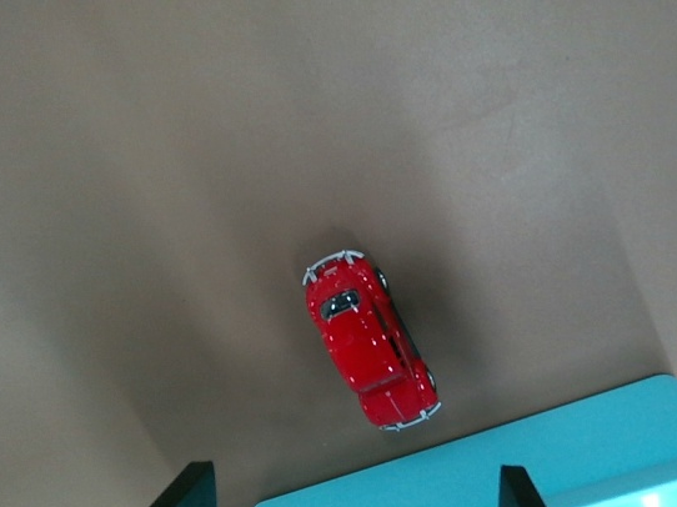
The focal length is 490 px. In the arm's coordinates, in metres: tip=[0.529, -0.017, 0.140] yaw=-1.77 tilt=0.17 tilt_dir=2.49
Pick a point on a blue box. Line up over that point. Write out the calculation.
Blue box: pixel (461, 485)
Going straight down, the gripper lands at: (387, 357)
Error right in the picture: about 0.042 m
Error up in the picture: about -0.065 m
Picture right, in the arm's axes = (cos(yaw), sin(yaw)) = (cos(-1.77), sin(-1.77)) = (-0.198, -0.980)
Picture up, in the arm's axes = (-sin(yaw), cos(yaw)) = (0.980, -0.198)
Move = error right * picture right + error up * picture up = 0.042 * (-0.198, -0.980) + (-0.065) * (0.980, -0.198) = (-0.072, -0.028) m
New position = tip + move = (0.529, -0.017) + (-0.072, -0.028) = (0.457, -0.045) m
Length of the move = sqrt((-0.072)^2 + (-0.028)^2) = 0.077 m
Lined up before moving (within 0.02 m)? 0.077 >= 0.02, so no
